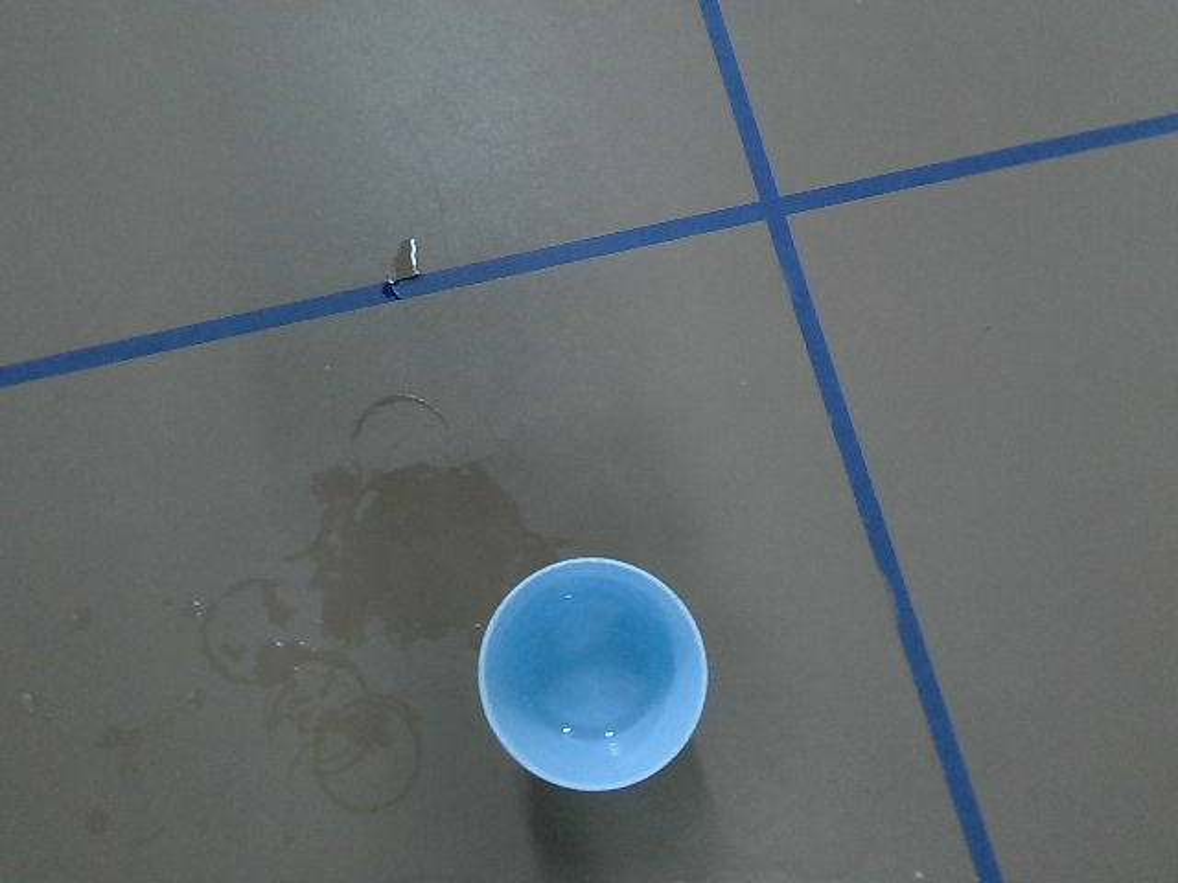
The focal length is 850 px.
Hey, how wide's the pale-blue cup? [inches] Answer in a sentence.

Side to side, the width of the pale-blue cup is about 3.0 inches.

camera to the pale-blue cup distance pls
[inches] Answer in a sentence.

The z-distance from the camera to the pale-blue cup is 14.2 inches.

